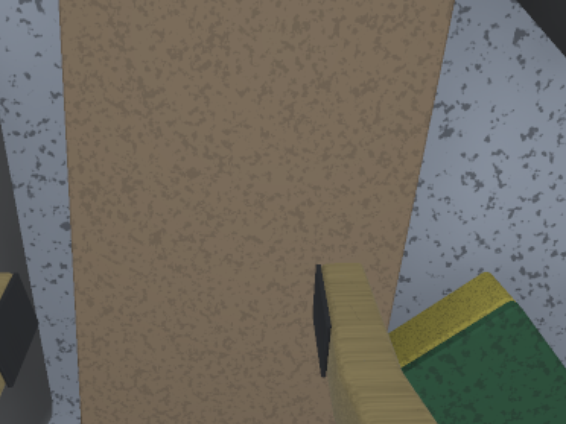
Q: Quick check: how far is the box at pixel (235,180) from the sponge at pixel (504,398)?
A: About 0.140 m.
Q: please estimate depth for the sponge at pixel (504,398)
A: I'd estimate 0.206 m.
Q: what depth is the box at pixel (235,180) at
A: Roughly 0.171 m from the viewpoint.
